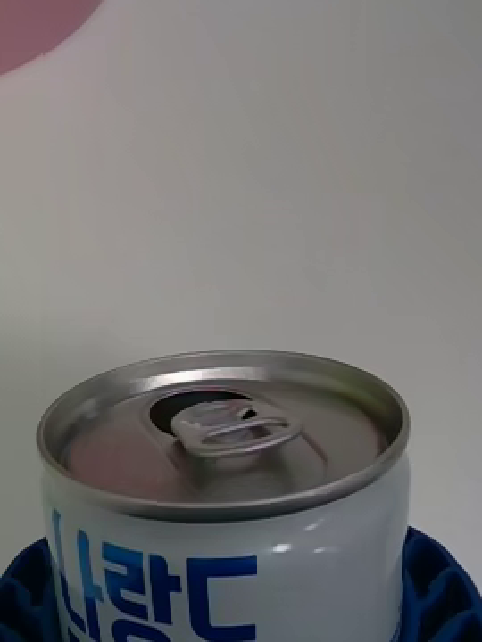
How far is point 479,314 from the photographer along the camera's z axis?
23.2 centimetres

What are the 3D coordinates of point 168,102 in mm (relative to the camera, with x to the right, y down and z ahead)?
(-27, -81, 259)

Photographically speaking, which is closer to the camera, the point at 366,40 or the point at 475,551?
the point at 475,551

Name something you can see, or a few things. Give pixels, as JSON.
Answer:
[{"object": "can", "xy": [231, 546]}]

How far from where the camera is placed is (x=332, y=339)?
23.0 cm

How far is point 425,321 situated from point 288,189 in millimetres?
66

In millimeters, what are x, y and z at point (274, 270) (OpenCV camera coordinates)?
(11, -17, 239)

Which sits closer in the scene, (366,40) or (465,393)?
(465,393)

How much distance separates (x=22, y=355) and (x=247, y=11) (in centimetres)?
15.8

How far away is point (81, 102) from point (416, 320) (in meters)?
0.145

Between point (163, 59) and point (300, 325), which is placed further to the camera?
point (163, 59)

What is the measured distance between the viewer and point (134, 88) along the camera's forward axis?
0.261 m

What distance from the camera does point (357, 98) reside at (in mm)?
260

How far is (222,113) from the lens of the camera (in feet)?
0.846

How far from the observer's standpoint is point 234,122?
10.12 inches

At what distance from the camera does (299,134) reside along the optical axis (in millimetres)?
255

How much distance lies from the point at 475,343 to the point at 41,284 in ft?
0.478

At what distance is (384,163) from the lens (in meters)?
0.252
